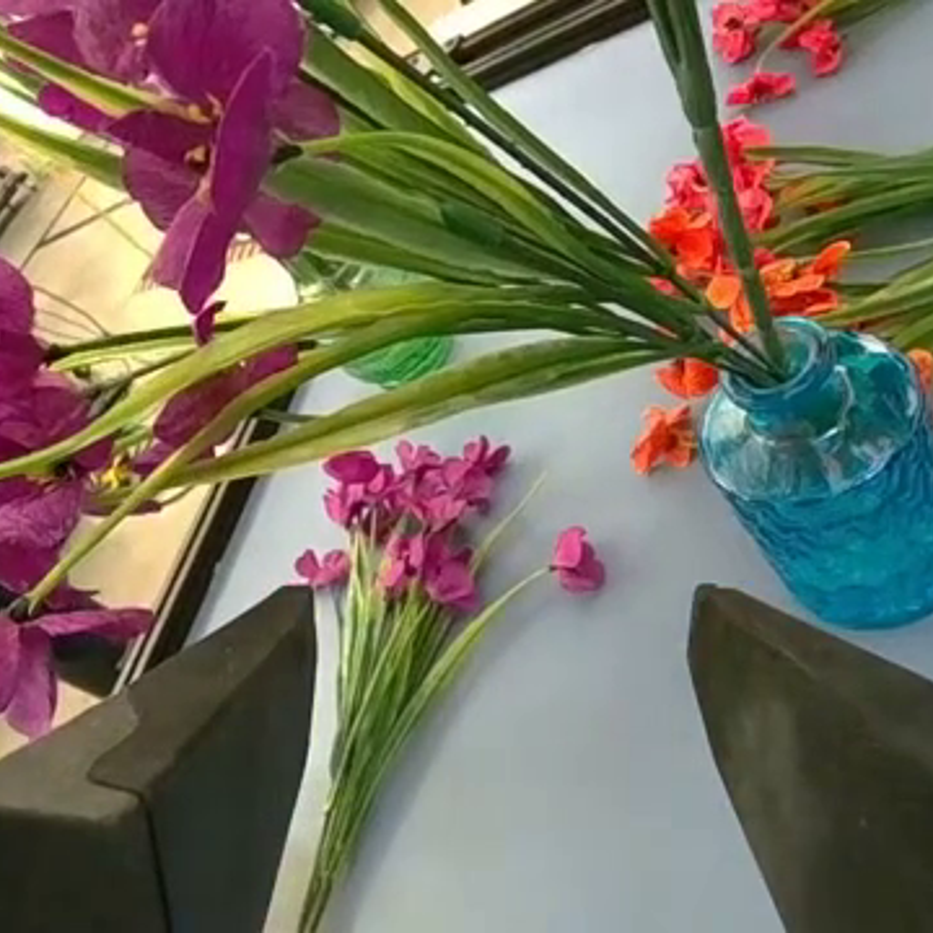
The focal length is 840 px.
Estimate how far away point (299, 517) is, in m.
0.510
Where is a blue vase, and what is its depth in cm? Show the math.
Location: (828, 467)
Edges: (754, 535), (932, 414)
Apparent size = sqrt((932 - 754)^2 + (535 - 414)^2) = 215 px
Physical size: about 5.8 cm
Depth = focal length * physical size / apparent size = 840 * 5.8 / 215 = 22.7 cm
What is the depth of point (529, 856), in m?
0.307
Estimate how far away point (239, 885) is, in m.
0.078
